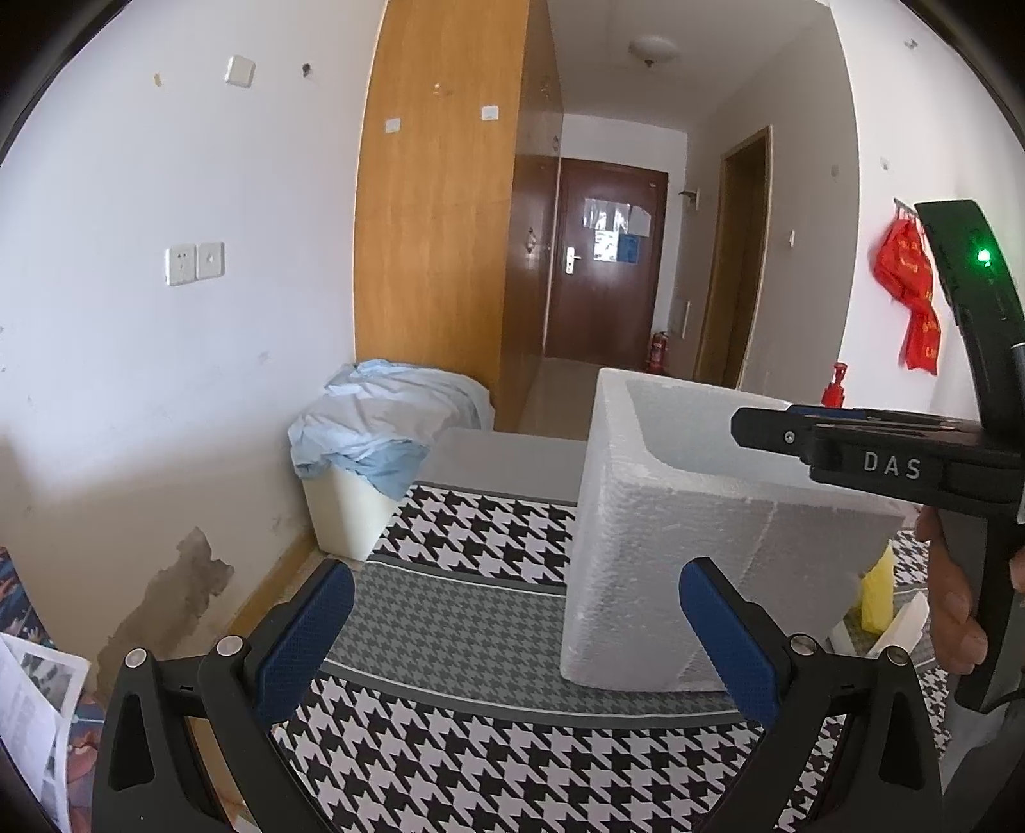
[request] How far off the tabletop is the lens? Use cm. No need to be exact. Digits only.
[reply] 24
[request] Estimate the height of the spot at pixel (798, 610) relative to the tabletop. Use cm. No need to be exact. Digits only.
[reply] 9
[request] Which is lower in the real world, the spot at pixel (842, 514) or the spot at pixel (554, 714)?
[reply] spot at pixel (554, 714)
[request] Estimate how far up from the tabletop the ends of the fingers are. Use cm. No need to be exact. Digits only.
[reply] 15
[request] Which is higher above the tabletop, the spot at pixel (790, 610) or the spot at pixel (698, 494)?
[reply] spot at pixel (698, 494)
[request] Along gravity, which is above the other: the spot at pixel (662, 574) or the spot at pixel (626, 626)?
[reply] spot at pixel (662, 574)
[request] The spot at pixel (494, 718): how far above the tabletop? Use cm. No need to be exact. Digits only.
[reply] 0
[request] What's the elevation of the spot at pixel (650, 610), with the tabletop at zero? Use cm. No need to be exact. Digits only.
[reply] 9
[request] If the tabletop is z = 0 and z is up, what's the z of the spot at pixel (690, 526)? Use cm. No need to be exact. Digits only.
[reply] 15
